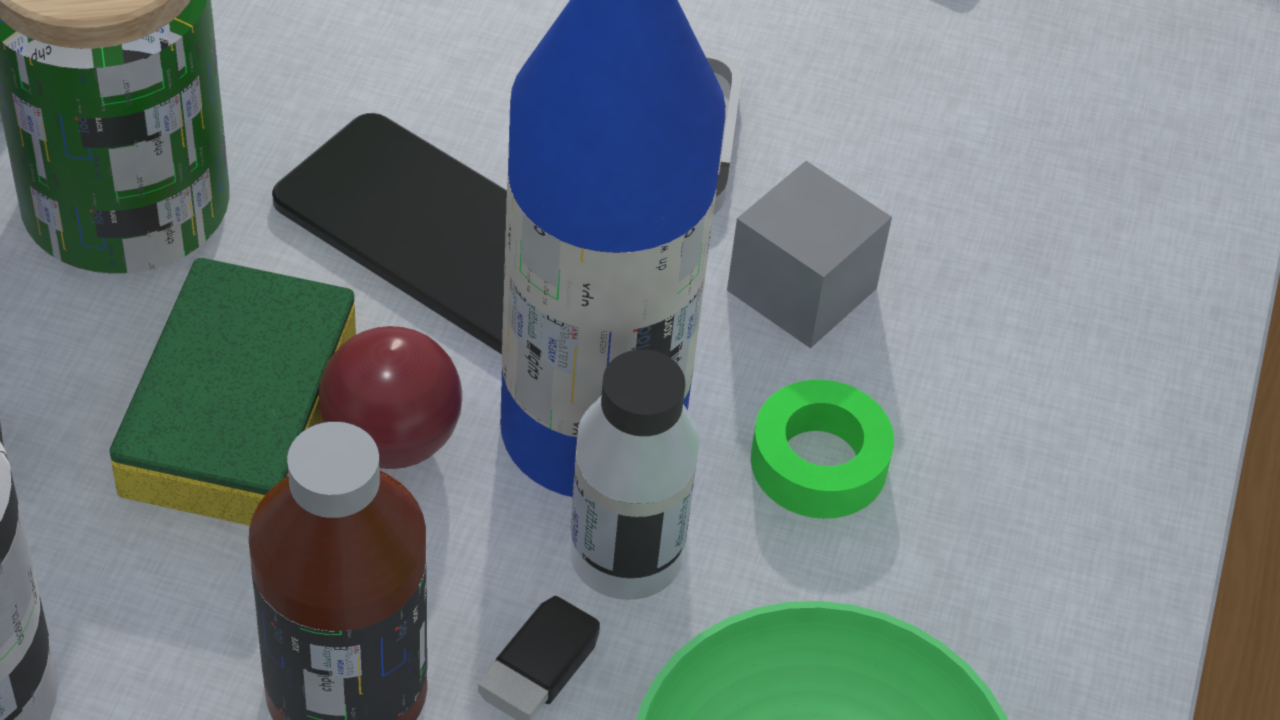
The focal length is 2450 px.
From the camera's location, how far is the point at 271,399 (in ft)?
3.164

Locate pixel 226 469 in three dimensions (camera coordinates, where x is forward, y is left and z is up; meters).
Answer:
(0.942, 0.159, -0.042)

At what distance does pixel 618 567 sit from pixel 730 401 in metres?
0.112

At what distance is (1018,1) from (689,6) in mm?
160

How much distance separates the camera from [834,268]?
100.6 cm

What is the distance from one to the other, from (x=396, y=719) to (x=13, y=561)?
157 millimetres

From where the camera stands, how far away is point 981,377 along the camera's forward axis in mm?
1034

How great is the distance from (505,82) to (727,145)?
11.1 centimetres

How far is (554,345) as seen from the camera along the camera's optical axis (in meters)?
0.912

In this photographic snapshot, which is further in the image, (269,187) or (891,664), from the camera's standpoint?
(269,187)

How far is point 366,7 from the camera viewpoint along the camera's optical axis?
1.151 m

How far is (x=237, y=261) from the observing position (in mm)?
1048

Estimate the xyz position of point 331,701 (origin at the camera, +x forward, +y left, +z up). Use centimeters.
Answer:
(87.0, 11.0, -12.1)

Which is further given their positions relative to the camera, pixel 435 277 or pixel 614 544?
pixel 435 277

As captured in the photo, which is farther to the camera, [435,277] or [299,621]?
[435,277]

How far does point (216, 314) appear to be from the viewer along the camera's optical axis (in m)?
0.990

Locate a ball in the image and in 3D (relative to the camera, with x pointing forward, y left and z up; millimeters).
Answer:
[394, 393], at (943, 95, -13)

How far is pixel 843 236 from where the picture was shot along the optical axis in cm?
101.6
